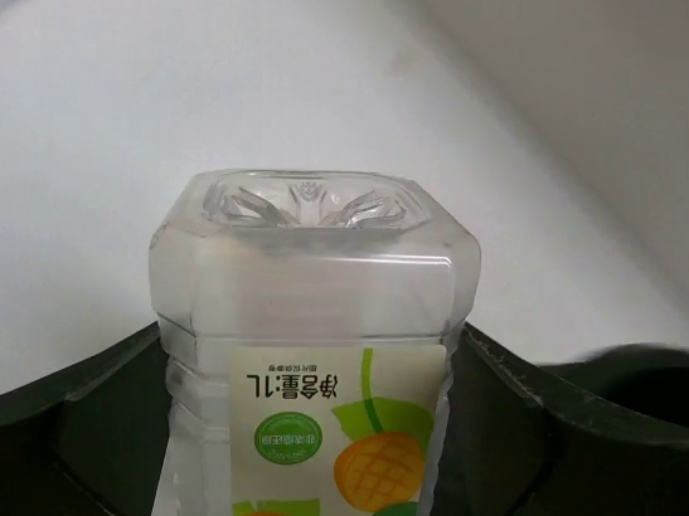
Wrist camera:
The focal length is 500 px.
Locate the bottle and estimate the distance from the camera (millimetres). (305, 384), 115 millimeters
